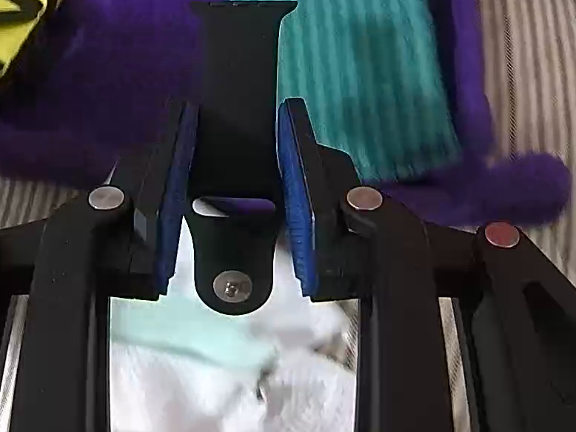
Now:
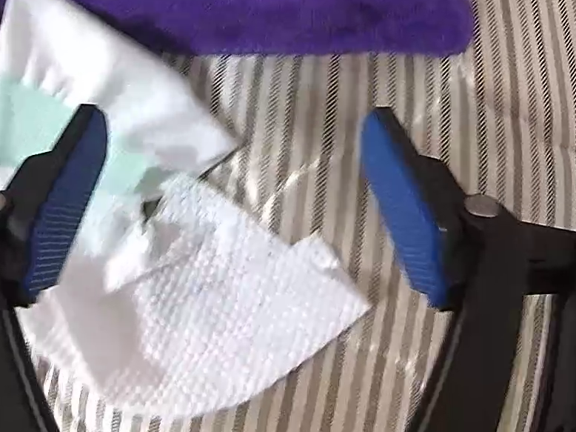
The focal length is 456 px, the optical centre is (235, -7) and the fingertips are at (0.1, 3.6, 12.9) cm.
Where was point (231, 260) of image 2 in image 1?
[339, 413]
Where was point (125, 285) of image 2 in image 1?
out of view
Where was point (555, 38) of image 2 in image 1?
out of view
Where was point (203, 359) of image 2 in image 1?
out of view
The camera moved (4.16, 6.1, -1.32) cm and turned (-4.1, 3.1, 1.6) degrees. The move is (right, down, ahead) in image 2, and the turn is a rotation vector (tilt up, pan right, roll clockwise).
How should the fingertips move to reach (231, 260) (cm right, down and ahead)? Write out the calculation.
Same point in image 1: (339, 413)
Lens distortion: too large to triangulate
Estimated depth ≈ 15.3 cm
Right of the camera ≈ -0.1 cm
Down from the camera ≈ 10.2 cm
Offset = (right, down, depth) - fingertips = (-0.1, 10.2, 15.3) - (0.1, 3.6, 12.9) = (-0.2, 6.6, 2.4) cm
Is that point where the fingertips would close? no
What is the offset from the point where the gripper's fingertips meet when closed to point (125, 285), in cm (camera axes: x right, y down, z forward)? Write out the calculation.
Same point in image 1: out of view, so can't triangulate
Estimated depth ≈ 14.3 cm
Right of the camera ≈ -4.2 cm
Down from the camera ≈ 11.0 cm
Offset = (right, down, depth) - fingertips = (-4.2, 11.0, 14.3) - (0.1, 3.6, 12.9) = (-4.3, 7.4, 1.4) cm
Is that point where the fingertips would close? no
